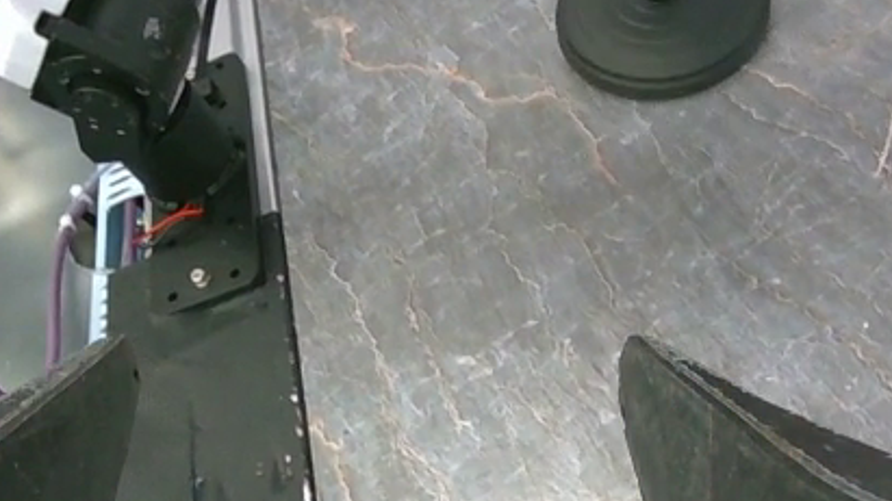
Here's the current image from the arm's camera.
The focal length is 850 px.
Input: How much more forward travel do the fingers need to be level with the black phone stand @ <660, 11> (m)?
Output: 0.31 metres
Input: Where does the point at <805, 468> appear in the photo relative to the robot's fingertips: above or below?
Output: below
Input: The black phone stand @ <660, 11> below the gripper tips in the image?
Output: no
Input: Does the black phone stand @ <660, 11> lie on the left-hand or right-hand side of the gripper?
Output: right
